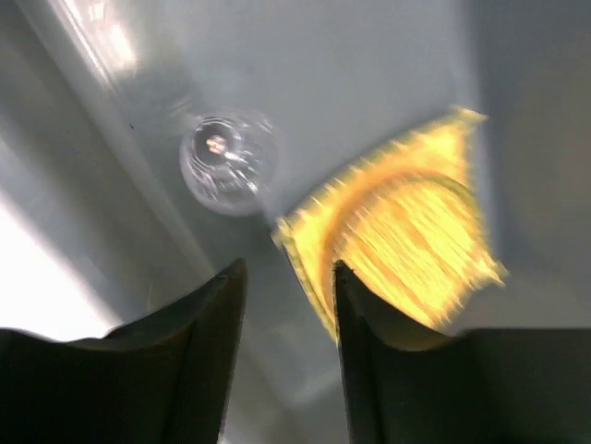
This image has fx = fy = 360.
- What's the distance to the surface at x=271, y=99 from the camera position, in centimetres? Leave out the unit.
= 29.4
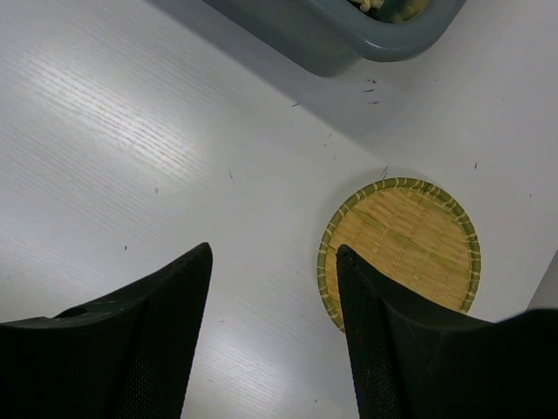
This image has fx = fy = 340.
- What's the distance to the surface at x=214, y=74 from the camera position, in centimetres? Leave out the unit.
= 33.2
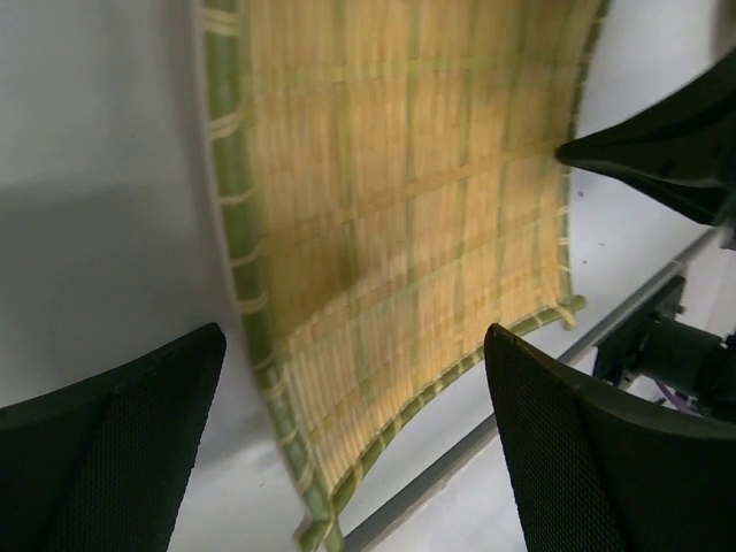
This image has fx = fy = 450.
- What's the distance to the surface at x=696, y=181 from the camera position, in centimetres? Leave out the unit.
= 15.5
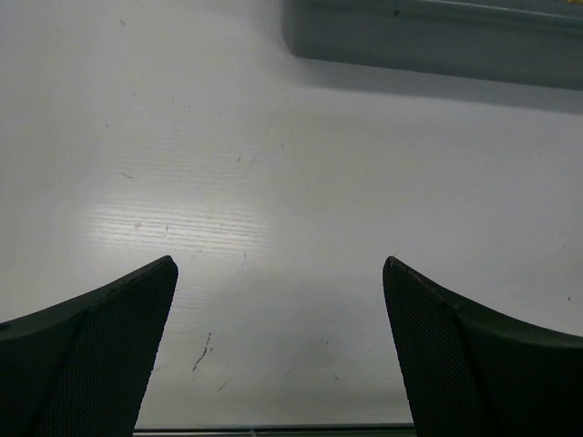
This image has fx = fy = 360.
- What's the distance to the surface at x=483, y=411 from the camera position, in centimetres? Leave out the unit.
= 7.2
